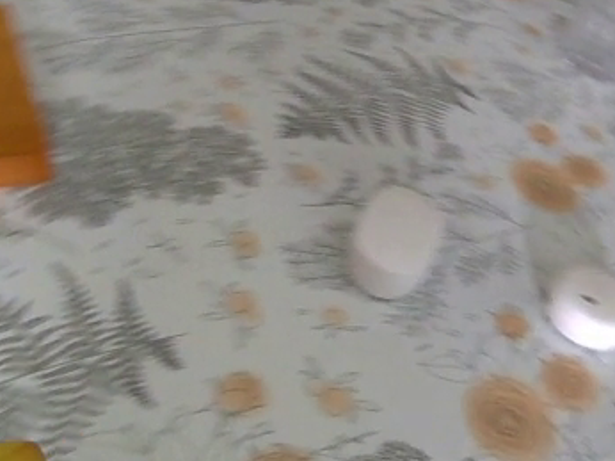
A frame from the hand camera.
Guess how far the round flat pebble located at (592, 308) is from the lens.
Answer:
0.324 m
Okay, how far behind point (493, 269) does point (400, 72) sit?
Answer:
0.110 m
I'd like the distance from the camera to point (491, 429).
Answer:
0.291 m
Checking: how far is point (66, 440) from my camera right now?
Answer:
0.253 m
